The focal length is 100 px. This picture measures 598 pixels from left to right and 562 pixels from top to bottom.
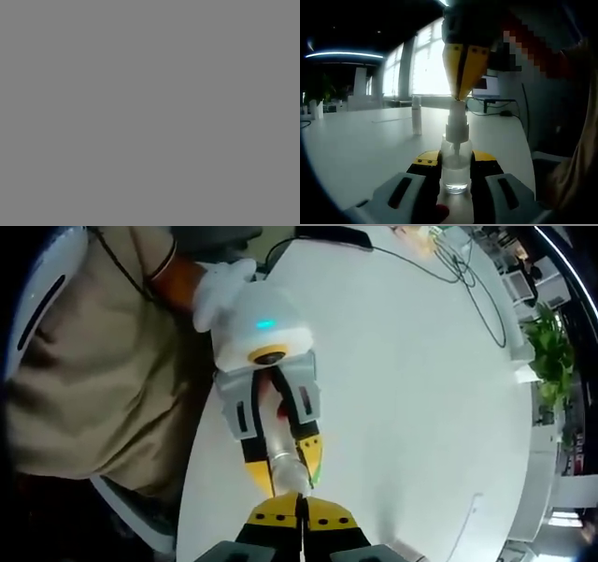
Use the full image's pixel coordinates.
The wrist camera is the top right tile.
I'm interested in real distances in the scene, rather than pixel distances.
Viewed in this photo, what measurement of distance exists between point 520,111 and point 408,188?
4.577 ft

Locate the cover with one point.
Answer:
(416,101)

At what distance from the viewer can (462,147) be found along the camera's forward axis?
8.9 cm

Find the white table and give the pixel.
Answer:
[360, 144]

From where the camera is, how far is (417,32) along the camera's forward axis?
2.124 m

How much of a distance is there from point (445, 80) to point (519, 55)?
4.512 feet

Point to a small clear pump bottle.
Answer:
[455, 170]

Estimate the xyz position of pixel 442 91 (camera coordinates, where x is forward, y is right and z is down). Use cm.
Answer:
(193.8, -19.2, -34.5)

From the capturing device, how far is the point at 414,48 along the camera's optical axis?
223.7cm

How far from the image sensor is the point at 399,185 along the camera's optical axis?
0.042 m

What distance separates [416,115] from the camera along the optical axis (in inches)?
11.92

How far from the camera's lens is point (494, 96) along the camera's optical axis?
3.132ft

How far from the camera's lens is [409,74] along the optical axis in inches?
93.52

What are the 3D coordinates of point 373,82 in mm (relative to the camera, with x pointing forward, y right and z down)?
(3983, -4297, -1434)

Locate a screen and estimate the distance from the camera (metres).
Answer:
(486, 86), 0.910 metres

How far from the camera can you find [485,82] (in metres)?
0.903

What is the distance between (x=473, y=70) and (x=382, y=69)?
17.200ft

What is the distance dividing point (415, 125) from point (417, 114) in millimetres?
38
